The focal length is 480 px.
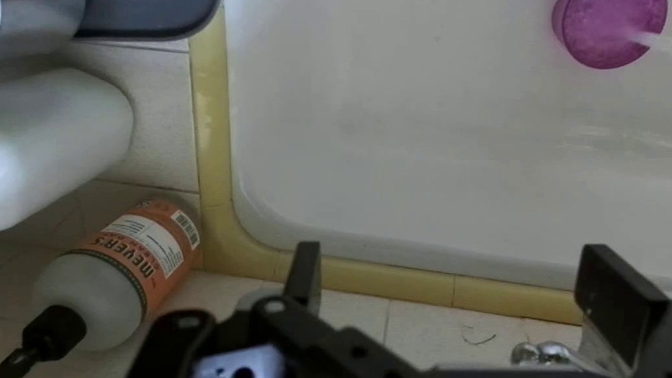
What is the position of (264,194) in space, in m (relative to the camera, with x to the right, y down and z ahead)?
(-0.060, 0.005, 0.409)

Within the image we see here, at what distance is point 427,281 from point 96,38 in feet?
0.97

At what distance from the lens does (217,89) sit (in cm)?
36.5

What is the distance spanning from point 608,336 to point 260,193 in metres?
0.31

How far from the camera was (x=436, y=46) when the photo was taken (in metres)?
0.47

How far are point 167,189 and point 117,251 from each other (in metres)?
0.09

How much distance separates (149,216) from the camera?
358 mm

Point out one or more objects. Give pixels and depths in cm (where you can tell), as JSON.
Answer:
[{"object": "tap", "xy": [545, 352]}, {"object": "orange-labelled pump bottle", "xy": [138, 246], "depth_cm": 32.6}, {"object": "white bottle", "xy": [33, 144], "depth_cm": 28.1}]

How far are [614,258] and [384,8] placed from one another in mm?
388

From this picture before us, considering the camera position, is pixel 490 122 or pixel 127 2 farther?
pixel 490 122

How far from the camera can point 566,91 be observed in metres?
0.47

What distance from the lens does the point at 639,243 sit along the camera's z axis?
39.6cm

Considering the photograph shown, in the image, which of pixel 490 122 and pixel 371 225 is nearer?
pixel 371 225

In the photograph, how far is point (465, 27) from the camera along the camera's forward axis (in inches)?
18.32

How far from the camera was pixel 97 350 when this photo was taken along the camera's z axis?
30.8 centimetres

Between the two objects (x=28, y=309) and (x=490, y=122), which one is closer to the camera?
(x=28, y=309)

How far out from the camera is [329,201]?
0.42m

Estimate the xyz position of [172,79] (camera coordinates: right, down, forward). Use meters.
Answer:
(-0.119, -0.080, 0.359)
